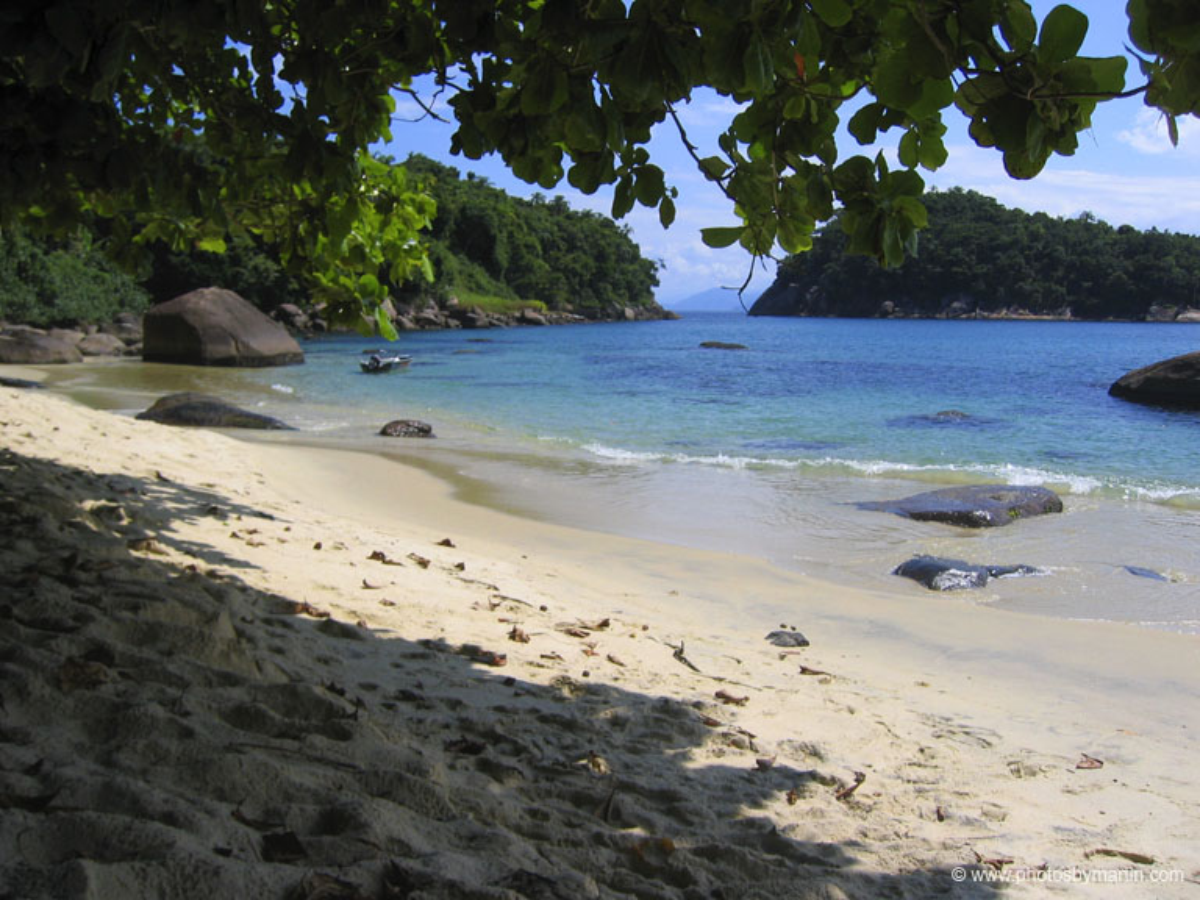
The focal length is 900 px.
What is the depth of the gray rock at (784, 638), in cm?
549.2
